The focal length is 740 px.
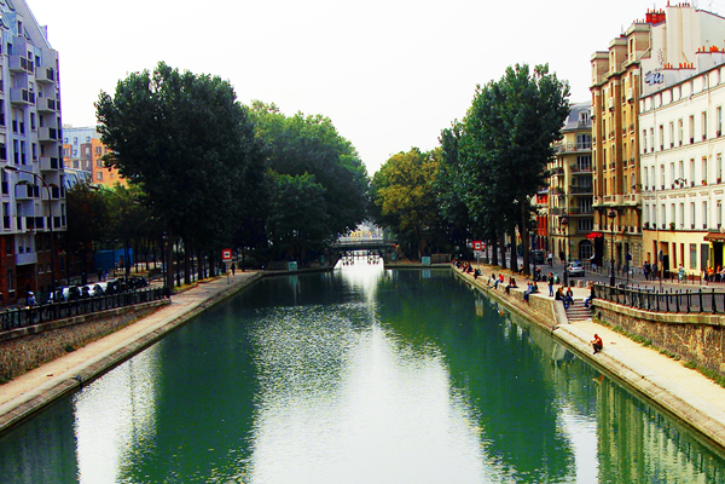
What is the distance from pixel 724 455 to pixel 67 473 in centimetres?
2079

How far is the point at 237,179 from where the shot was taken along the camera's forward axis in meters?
75.2

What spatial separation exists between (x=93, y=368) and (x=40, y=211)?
34633mm

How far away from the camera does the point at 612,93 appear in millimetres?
77875

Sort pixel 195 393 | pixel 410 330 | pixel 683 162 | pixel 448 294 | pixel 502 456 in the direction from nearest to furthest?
pixel 502 456, pixel 195 393, pixel 410 330, pixel 683 162, pixel 448 294

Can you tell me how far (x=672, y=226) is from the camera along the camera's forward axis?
63406mm

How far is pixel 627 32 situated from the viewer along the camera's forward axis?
7319 cm

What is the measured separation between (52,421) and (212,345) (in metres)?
17.1

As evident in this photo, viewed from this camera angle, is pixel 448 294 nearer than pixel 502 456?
No

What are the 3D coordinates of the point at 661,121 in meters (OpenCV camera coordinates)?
(26.49, -10.65, 65.50)

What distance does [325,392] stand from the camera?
33.7 metres

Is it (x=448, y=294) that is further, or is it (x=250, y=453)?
(x=448, y=294)

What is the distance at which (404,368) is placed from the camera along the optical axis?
1522 inches

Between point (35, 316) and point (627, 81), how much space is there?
5993cm

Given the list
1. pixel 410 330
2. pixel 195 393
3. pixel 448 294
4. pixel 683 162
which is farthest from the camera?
pixel 448 294

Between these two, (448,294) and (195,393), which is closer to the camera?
(195,393)

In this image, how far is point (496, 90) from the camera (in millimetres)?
73438

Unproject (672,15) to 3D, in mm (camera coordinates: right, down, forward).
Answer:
(28921, -21141, 69000)

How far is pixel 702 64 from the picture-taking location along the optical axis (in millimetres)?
64125

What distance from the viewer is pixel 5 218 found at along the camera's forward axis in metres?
58.9

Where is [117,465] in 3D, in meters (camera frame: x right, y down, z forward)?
(-8.20, 7.47, 24.78)

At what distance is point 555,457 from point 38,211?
5558 centimetres

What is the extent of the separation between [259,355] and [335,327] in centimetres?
1123
